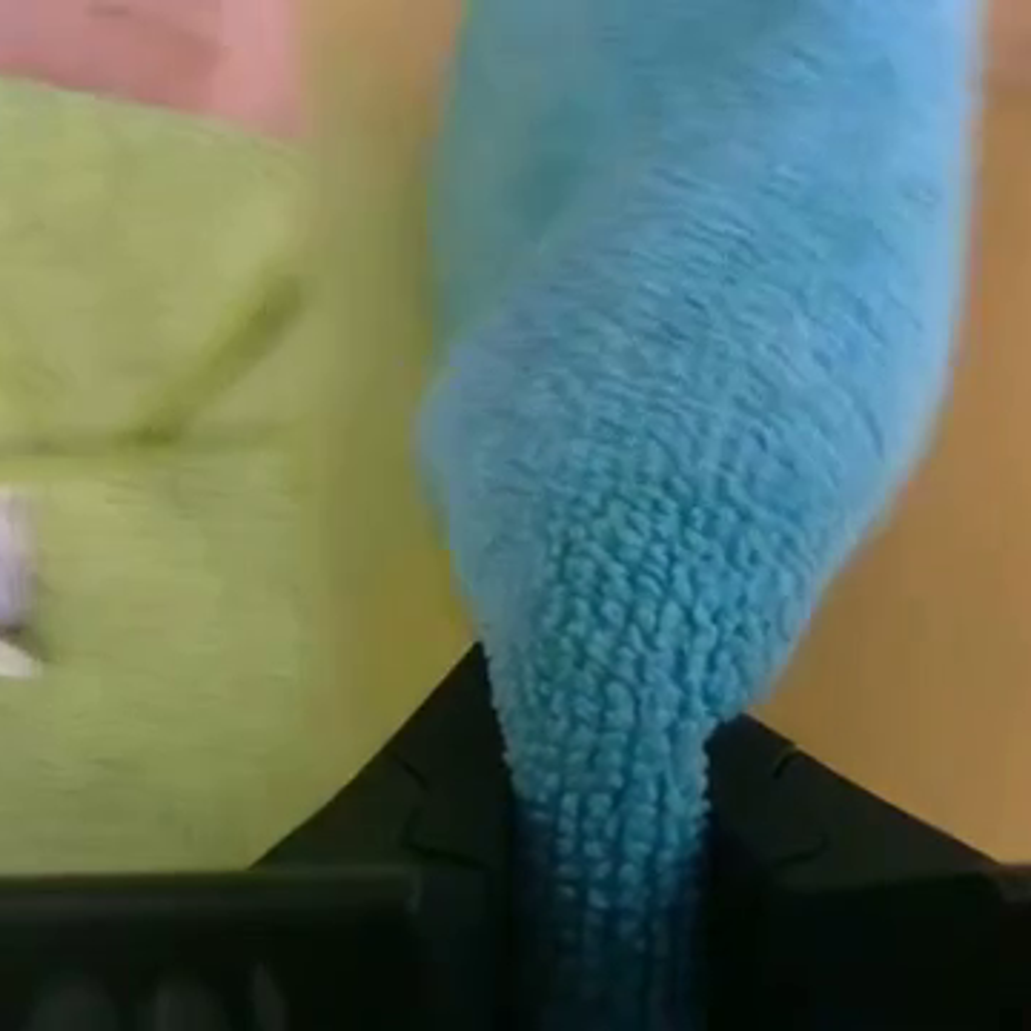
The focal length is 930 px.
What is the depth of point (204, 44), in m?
0.179
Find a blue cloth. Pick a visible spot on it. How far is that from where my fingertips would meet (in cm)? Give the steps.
Where the fingertips would meet: at (579, 675), depth ≈ 10.9 cm
Blue cloth: at (703, 181), depth ≈ 9.6 cm
Forward = object depth − fingertip depth = 9.6 − 10.9 = -1.3 cm
Right of the fingertips ≈ 1.2 cm
Down from the fingertips ≈ -5.4 cm
Straight-line distance = √(forward² + right² + down²) = √((-1.3)² + 1.2² + (-5.4)²) = 5.7 cm
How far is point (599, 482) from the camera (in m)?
0.078
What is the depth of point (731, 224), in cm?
9.2
